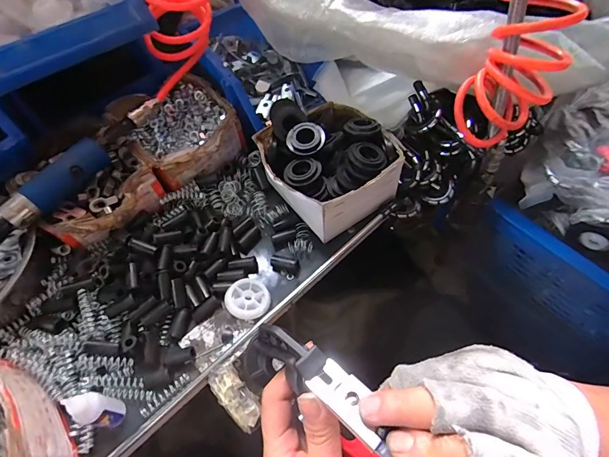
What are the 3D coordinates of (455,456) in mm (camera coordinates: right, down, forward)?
(66, 100, 156)

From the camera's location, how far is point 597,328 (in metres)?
0.583

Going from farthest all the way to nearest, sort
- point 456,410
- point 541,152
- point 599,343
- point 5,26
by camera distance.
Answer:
1. point 599,343
2. point 541,152
3. point 5,26
4. point 456,410

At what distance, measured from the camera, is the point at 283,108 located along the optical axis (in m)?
0.448

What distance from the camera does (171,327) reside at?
1.318 feet

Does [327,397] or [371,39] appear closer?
[327,397]

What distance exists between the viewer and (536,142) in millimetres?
508

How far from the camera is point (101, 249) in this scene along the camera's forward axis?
1.443 ft

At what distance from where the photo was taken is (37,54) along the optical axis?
0.389 meters

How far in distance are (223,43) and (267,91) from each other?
116 mm

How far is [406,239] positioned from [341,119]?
13.98 inches

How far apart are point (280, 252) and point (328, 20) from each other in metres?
0.274

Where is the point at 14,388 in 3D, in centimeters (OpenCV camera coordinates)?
(-26.3, 14.5, 32.5)

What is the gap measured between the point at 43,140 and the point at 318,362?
450mm

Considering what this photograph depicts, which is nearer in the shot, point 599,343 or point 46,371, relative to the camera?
point 46,371

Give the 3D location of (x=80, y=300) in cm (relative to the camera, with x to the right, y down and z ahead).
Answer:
(-25.1, 8.1, 40.2)

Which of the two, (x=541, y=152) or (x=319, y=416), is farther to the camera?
(x=541, y=152)

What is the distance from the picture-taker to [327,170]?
0.437m

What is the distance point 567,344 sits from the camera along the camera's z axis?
0.638 meters

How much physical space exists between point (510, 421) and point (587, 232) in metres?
0.469

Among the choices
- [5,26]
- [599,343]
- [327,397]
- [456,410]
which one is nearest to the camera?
[456,410]

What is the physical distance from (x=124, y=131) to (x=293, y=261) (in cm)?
27.1

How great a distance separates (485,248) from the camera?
64.7 cm
